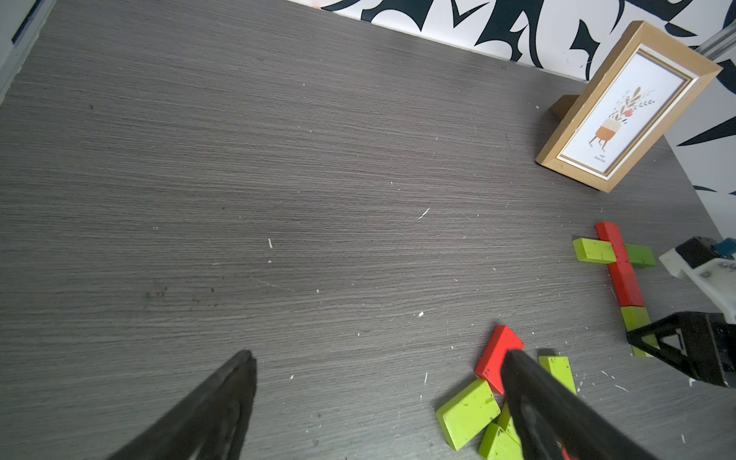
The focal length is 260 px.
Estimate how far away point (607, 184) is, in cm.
44.0
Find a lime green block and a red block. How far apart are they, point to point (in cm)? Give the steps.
Lime green block: at (556, 365), depth ≈ 29.0 cm
Red block: at (504, 340), depth ≈ 28.4 cm
Difference in the image plane ≈ 6.8 cm
Depth difference = 29.0 − 28.4 = 0.6 cm
Total distance = √(difference in the image plane² + depth difference²) = √(6.8² + 0.6²) = 6.8 cm
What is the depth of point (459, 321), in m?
0.293
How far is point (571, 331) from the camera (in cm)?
33.1
